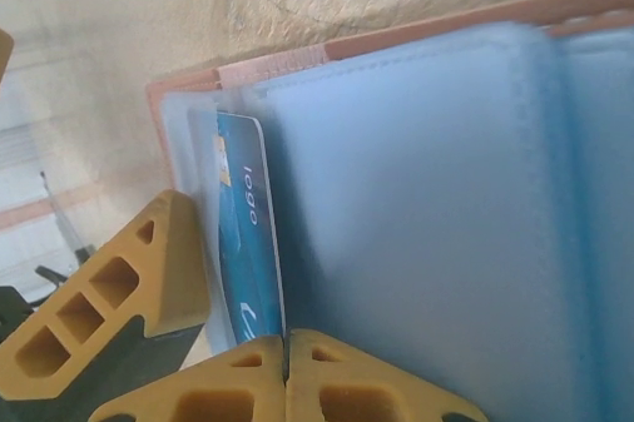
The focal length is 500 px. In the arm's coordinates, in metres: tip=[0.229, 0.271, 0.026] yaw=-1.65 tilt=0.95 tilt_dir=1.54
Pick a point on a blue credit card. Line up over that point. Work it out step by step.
Blue credit card: at (247, 244)
Going straight down, the gripper lands at: (322, 338)
Offset right in the image ≈ -0.020 m
Offset up in the image ≈ 0.013 m
Image right, in the arm's axes = (cos(yaw), sin(yaw)) = (cos(-1.65), sin(-1.65)) = (-0.079, -0.997)
Image up, in the arm's axes = (-sin(yaw), cos(yaw)) = (0.997, -0.079)
Move = offset right × image right + offset up × image up = -0.020 × (-0.079, -0.997) + 0.013 × (0.997, -0.079) = (0.015, 0.019) m
Goal = tip + move = (0.229, 0.271) + (0.015, 0.019) = (0.244, 0.290) m
Distance to move = √(0.015² + 0.019²) = 0.024 m
Already lined up (within 0.02 m)? 0.024 ≥ 0.02, so no
